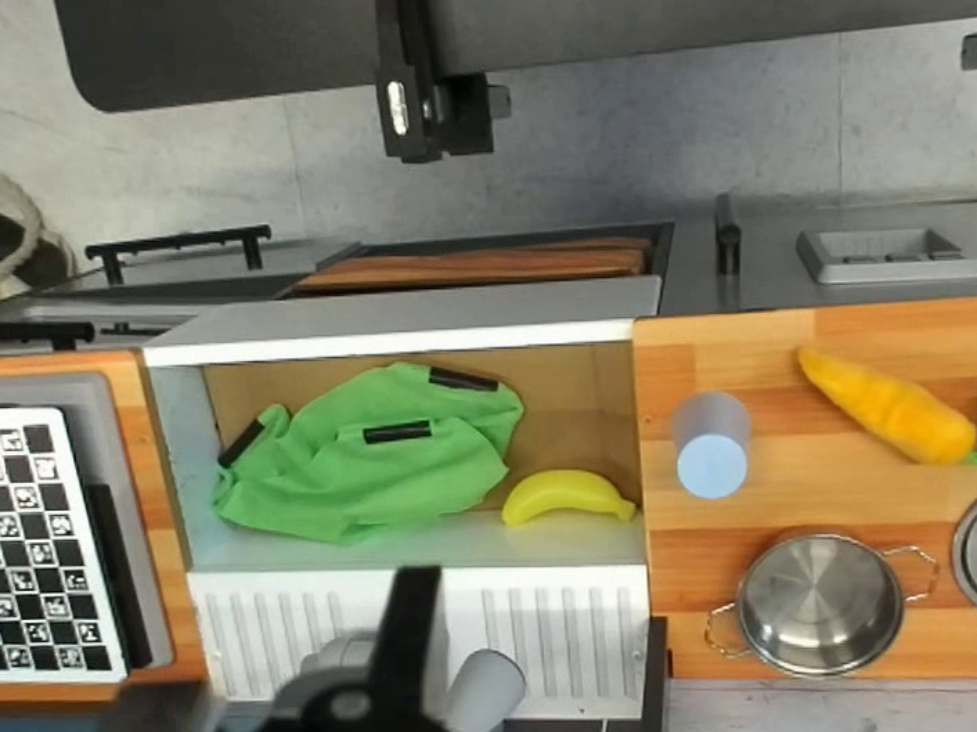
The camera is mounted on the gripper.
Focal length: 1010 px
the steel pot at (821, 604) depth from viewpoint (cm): 65.1
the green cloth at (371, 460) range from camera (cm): 74.7
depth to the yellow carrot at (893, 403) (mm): 562
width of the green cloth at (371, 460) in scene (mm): 115
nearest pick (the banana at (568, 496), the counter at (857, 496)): counter
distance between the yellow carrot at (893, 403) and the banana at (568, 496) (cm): 26.2
